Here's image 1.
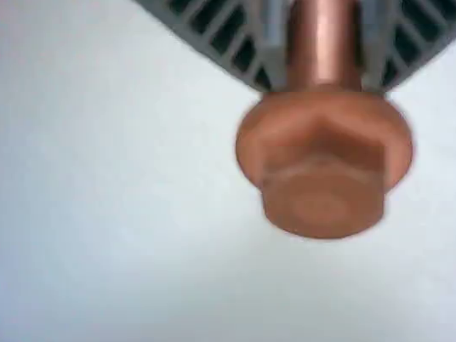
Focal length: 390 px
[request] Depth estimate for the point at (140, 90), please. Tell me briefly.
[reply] I'd estimate 14.4 centimetres.
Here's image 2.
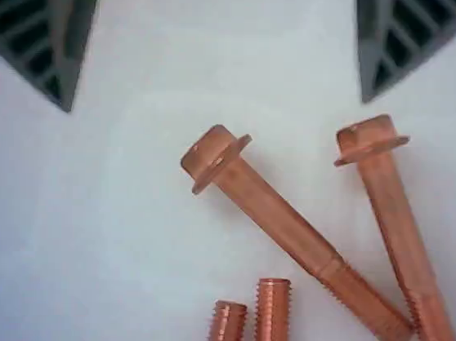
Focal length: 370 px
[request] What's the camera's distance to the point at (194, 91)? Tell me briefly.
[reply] Roughly 20.3 centimetres from the viewpoint.
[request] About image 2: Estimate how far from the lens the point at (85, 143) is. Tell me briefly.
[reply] About 20.5 centimetres from the camera.
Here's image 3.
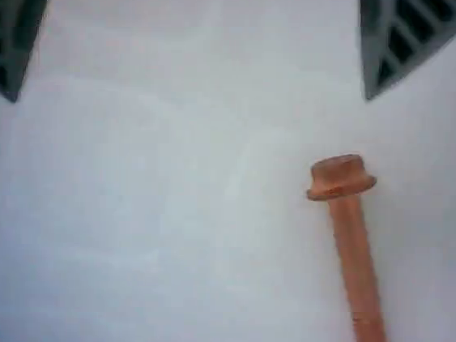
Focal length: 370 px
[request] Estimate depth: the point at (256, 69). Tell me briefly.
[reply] It's 23.9 centimetres away.
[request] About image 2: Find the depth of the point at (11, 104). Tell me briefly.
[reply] I'd estimate 20.2 centimetres.
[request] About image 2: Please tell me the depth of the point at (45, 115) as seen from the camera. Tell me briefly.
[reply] It's roughly 20.3 centimetres from the lens.
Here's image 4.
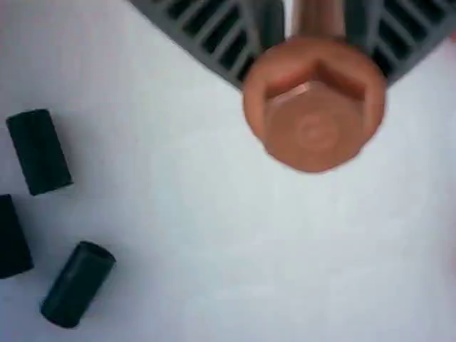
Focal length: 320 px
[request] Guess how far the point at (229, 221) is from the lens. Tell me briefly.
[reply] That's 29.0 centimetres.
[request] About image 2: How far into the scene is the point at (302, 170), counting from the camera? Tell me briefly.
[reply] Roughly 20.3 centimetres.
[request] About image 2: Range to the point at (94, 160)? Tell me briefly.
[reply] Roughly 20.6 centimetres from the viewpoint.
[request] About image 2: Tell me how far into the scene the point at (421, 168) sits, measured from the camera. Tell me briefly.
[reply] Close to 19.9 centimetres.
